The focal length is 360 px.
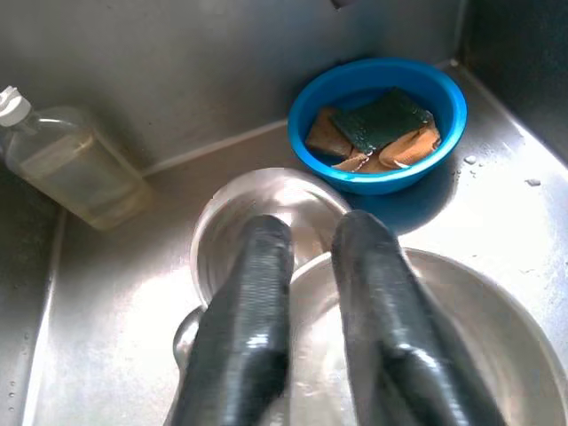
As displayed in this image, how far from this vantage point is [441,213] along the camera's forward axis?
1.016 feet

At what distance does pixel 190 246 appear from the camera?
35.3cm

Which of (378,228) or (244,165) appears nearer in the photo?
(378,228)

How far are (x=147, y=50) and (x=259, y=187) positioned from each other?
160mm

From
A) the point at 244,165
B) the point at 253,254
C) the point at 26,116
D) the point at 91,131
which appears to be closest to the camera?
the point at 253,254

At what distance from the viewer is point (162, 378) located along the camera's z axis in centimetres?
28.5

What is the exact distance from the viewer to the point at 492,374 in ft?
0.603

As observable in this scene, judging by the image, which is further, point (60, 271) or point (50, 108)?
point (60, 271)

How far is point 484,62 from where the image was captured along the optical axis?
0.356 m

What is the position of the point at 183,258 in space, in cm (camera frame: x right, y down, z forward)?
(-10.1, 4.7, 34.7)

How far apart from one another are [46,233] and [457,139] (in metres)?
0.420

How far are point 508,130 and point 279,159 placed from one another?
0.228 metres

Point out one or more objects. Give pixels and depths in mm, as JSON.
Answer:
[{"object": "smaller steel bowl", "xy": [265, 203], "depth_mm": 306}, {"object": "larger steel bowl", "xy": [479, 328], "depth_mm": 191}]

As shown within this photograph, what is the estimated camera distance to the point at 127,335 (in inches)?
12.39

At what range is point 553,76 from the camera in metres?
0.283

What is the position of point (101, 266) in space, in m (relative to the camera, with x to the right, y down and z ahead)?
(-0.190, 0.058, 0.363)

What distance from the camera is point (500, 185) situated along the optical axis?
31.0 centimetres

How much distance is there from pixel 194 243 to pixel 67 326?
164 millimetres
